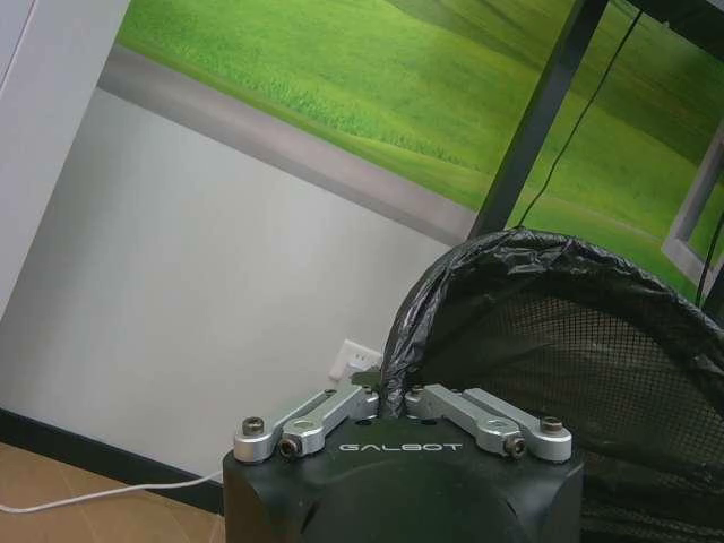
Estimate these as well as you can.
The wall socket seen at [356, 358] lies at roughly 35.1 inches from the camera.
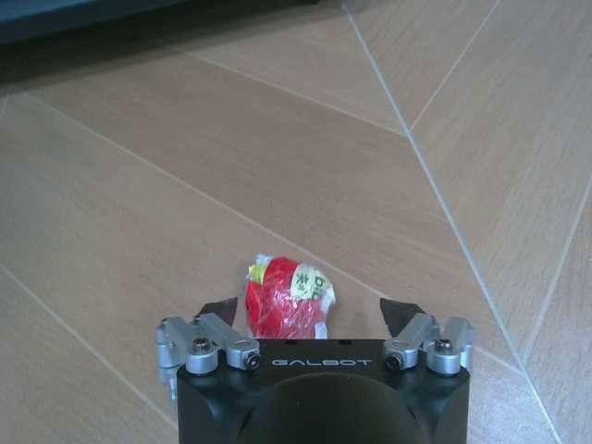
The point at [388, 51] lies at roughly 14.3 inches from the camera.
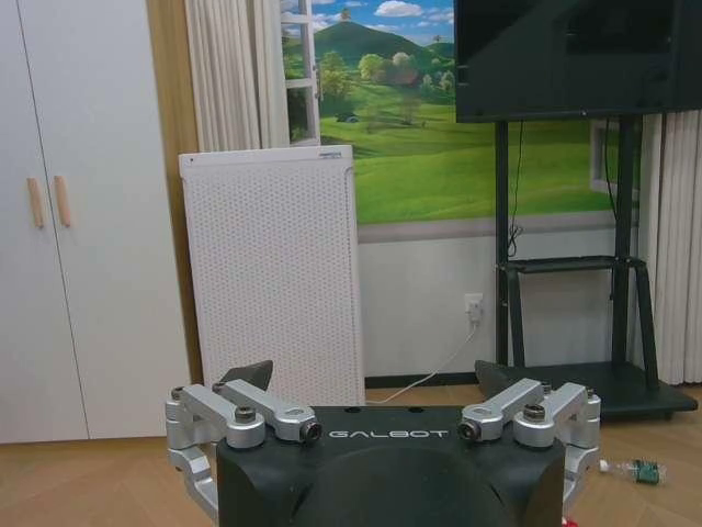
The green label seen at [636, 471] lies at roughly 51.5 inches from the camera.
